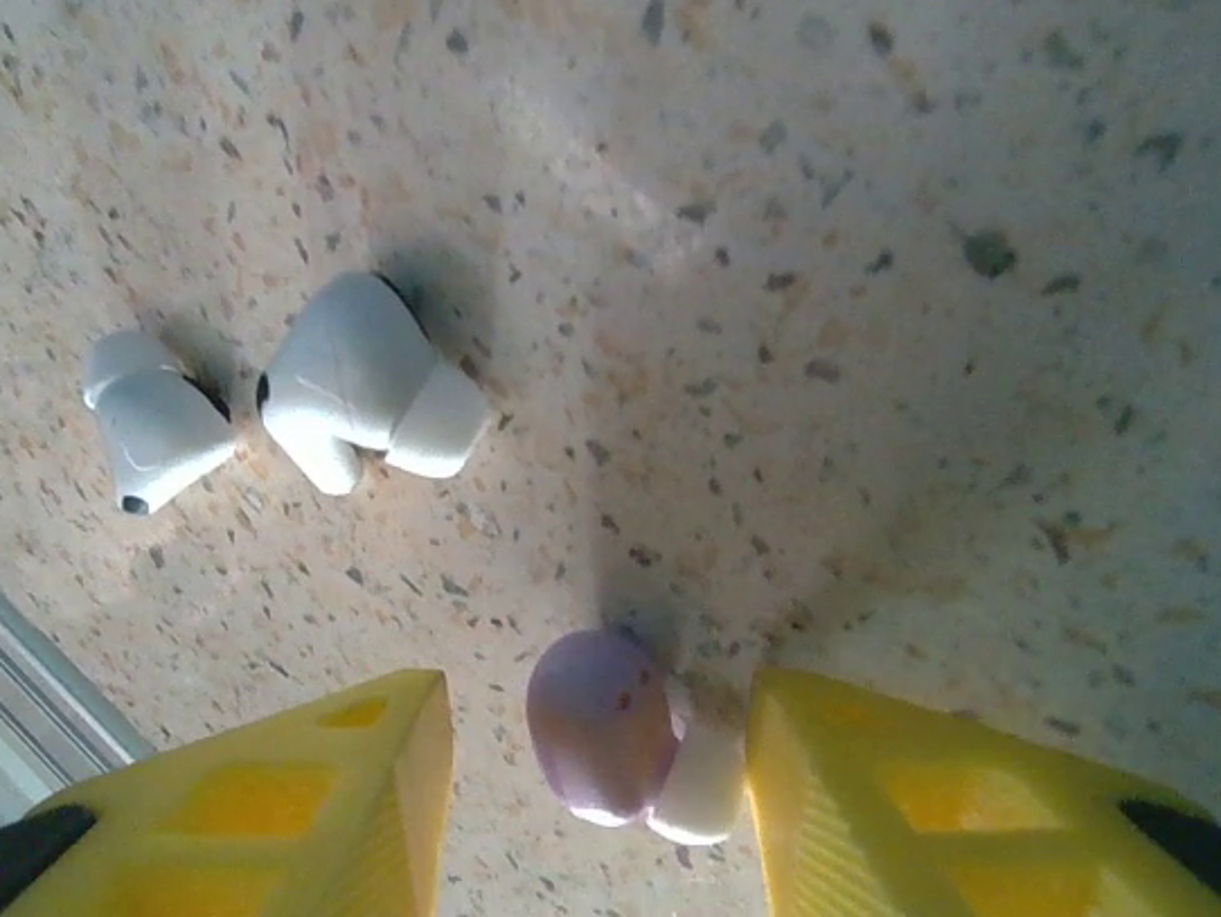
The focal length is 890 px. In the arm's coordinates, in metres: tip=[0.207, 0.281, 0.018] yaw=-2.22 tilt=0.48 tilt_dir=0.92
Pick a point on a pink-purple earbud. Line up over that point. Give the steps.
Pink-purple earbud: at (604, 719)
Spot straight below the gripper: (597, 712)
Error right in the image ≈ 0.002 m
Error up in the image ≈ 0.002 m
Image right, in the arm's axes = (cos(yaw), sin(yaw)) = (cos(-2.22), sin(-2.22)) = (-0.605, -0.797)
Image up, in the arm's axes = (-sin(yaw), cos(yaw)) = (0.797, -0.605)
Move = error right × image right + error up × image up = 0.002 × (-0.605, -0.797) + 0.002 × (0.797, -0.605) = (0.000, -0.003) m
Goal = tip + move = (0.207, 0.281) + (0.000, -0.003) = (0.207, 0.278) m
Length of the move = √(0.000² + (-0.003)²) = 0.003 m
Lined up before the move (within 0.02 m)? 0.003 < 0.02, so yes
